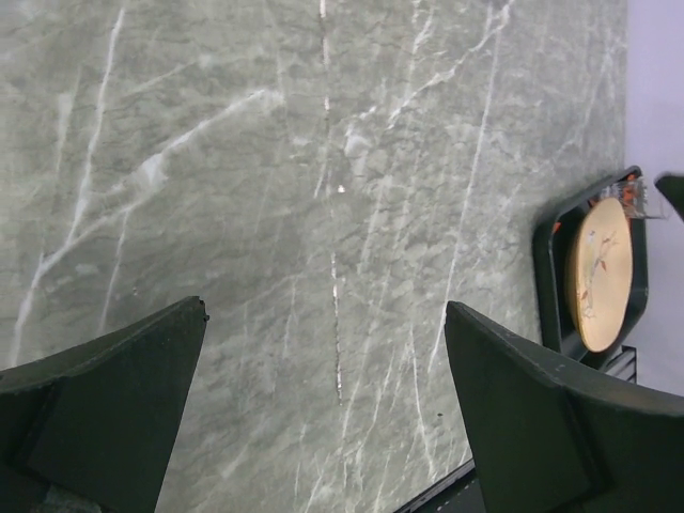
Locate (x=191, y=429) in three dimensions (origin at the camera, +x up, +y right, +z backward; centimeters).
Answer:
(-9.2, -8.0, -22.4)

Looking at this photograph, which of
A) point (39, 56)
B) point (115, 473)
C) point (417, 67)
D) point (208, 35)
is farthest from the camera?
point (417, 67)

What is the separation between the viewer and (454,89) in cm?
35.9

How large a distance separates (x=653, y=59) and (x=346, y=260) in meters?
0.67

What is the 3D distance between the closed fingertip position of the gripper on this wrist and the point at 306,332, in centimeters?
12.5

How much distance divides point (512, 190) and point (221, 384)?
0.34m

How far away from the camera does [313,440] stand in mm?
278

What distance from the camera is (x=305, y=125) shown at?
26.2 cm

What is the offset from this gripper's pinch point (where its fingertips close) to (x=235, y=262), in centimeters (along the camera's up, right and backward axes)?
(1.6, -5.3, -8.7)

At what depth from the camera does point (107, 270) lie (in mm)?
195

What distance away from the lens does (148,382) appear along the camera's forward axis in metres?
0.11

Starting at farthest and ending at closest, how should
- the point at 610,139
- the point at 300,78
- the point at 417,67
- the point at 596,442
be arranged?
the point at 610,139 → the point at 417,67 → the point at 300,78 → the point at 596,442

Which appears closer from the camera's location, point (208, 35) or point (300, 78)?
point (208, 35)

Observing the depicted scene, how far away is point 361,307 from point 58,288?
0.603ft

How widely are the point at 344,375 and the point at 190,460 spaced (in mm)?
111

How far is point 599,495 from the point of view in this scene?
6.4 centimetres

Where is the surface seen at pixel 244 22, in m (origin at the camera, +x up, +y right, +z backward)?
(0.133, -0.054, -0.233)

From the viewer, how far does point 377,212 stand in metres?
0.31

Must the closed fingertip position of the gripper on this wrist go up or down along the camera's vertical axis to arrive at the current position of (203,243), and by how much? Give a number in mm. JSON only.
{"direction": "up", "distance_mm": 26}

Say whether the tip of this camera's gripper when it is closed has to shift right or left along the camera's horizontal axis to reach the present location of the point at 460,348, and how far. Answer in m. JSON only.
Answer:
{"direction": "right", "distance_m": 0.043}

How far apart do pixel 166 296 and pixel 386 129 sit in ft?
0.64

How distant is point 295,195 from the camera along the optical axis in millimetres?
260

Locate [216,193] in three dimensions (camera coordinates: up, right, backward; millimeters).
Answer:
(35, -67, -227)

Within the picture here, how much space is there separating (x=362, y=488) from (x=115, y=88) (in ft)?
0.99

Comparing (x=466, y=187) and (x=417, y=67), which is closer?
(x=417, y=67)

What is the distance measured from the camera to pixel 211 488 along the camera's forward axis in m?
0.23
